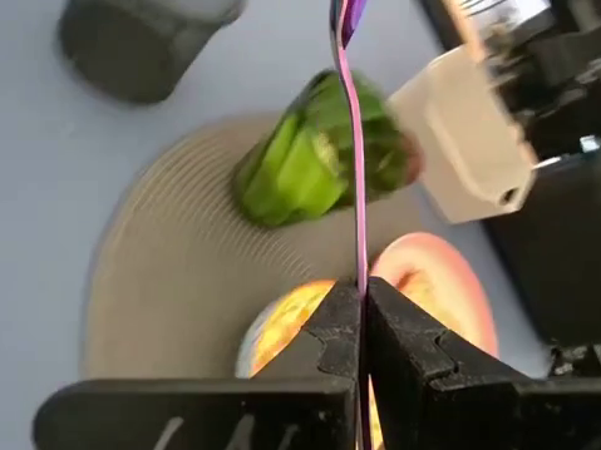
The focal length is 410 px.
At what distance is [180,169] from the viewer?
0.31m

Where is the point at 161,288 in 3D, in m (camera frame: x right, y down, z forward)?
(-0.092, 0.043, 0.274)

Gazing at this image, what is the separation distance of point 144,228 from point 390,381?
9.49 inches

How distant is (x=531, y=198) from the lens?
0.50 meters

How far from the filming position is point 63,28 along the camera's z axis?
280 mm

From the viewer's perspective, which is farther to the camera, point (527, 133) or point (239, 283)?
point (527, 133)

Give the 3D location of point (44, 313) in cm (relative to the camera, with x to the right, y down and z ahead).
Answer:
(-14.4, 5.0, 23.4)

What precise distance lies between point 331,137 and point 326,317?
7.65 inches

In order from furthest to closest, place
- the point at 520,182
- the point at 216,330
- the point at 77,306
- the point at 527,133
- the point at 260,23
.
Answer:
the point at 527,133 > the point at 520,182 > the point at 260,23 > the point at 216,330 > the point at 77,306

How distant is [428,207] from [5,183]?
1.376 feet

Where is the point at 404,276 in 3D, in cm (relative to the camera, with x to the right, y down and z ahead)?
(10.9, 5.4, 41.8)

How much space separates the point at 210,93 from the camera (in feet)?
1.14

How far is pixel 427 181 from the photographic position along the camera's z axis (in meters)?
0.48

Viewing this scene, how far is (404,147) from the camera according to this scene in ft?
0.96

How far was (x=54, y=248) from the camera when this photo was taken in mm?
247

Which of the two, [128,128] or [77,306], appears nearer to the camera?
[77,306]

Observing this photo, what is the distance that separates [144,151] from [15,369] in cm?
15.6

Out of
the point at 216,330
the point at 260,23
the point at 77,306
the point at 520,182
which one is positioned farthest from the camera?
the point at 520,182

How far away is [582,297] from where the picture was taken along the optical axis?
0.50m

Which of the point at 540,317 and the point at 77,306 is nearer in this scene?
the point at 77,306

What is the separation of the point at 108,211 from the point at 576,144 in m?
0.95

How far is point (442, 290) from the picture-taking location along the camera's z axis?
453 millimetres

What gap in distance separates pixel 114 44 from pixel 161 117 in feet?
0.21
